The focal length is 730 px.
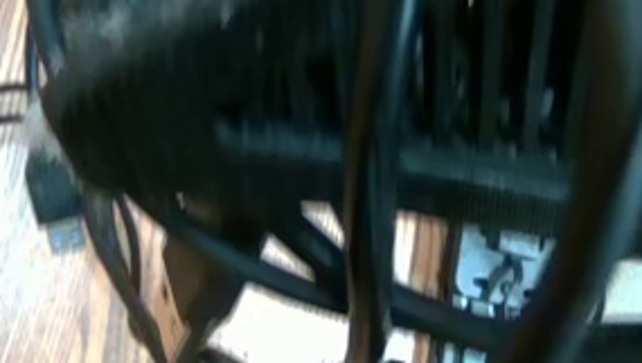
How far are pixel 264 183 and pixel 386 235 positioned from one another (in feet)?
0.049

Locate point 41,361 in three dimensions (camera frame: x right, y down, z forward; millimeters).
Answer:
(-145, 93, 383)

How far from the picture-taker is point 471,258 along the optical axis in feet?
1.466

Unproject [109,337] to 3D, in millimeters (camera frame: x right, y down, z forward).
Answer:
(-113, 82, 395)

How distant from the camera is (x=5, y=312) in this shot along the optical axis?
37.9 centimetres

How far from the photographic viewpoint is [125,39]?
71 millimetres

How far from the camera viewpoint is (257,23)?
68 mm

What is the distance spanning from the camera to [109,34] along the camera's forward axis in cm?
7.3

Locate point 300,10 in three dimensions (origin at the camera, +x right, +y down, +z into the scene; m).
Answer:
(-0.002, -0.016, 0.067)

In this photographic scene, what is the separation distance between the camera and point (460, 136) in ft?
0.273

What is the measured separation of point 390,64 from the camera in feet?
0.226

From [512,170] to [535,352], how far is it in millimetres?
23

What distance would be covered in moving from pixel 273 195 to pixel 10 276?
13.38 inches

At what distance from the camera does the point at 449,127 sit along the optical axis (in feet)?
0.270

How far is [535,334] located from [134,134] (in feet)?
0.147

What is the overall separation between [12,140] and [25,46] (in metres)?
0.053

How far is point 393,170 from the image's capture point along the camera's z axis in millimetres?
79
